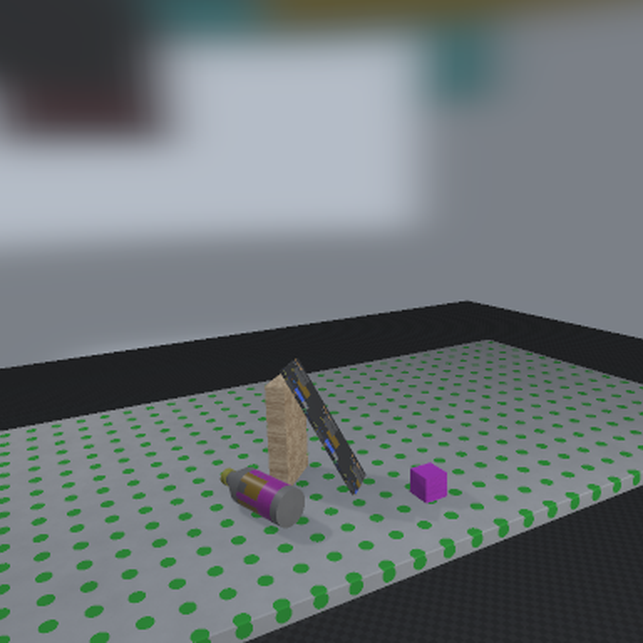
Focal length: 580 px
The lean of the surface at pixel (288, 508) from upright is 1°.
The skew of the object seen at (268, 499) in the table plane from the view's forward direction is 47°.
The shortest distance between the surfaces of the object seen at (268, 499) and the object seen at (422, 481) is 19.7 cm.
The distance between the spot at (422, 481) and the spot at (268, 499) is 26.5 cm.
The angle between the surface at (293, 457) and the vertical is 0°.
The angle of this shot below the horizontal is 13°.
